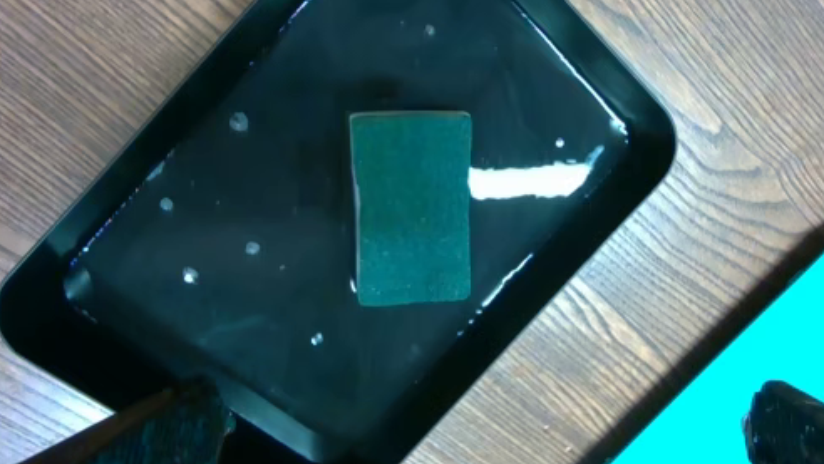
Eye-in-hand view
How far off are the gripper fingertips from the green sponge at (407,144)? 170 mm.
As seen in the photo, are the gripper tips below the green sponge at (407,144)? Yes.
